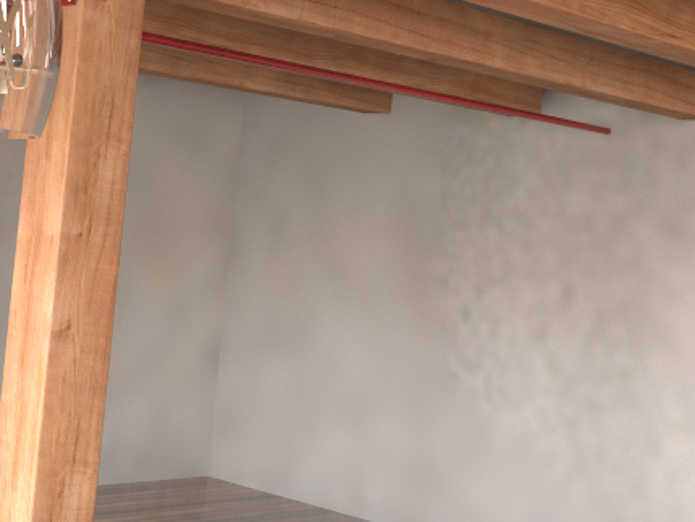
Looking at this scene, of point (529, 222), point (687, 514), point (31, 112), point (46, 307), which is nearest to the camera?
point (31, 112)

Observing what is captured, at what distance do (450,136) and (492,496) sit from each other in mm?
2661

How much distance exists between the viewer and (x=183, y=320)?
1209cm

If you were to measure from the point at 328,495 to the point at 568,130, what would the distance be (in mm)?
3548

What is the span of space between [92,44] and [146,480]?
22.5 ft

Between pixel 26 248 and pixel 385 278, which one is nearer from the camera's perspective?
pixel 26 248

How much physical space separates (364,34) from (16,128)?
4.90m

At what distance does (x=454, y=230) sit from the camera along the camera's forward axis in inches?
417

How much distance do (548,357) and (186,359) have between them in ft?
11.5

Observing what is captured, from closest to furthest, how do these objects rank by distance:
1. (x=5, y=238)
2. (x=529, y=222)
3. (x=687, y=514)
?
(x=687, y=514)
(x=529, y=222)
(x=5, y=238)

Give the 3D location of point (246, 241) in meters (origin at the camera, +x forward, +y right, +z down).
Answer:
(12.22, -0.84, -0.17)

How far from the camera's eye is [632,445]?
9.41 meters

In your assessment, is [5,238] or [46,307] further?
[5,238]

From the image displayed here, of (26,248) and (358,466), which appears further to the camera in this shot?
(358,466)

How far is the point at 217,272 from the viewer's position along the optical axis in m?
12.3

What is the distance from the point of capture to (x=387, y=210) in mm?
11083

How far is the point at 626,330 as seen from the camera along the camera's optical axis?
948 cm

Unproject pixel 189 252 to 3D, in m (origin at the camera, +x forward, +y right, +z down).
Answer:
(12.07, -1.30, -0.07)

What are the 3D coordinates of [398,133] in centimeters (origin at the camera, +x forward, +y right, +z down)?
(1104, 39, -99)

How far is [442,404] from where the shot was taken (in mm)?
10596

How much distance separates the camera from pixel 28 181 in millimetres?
5810

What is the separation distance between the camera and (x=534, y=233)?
1006 centimetres

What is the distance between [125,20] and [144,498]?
20.3ft
